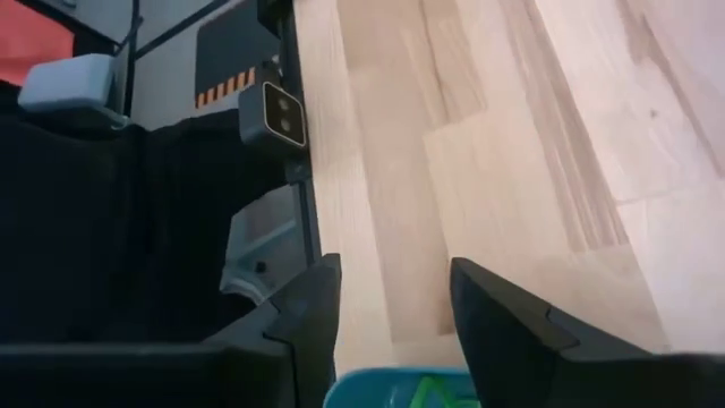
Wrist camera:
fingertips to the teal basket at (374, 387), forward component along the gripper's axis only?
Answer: 0.056m
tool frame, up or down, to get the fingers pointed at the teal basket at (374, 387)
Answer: Down
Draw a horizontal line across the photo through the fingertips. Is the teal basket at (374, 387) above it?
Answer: No
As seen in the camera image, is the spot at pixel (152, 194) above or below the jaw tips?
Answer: Above
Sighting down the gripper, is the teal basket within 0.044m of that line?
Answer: No
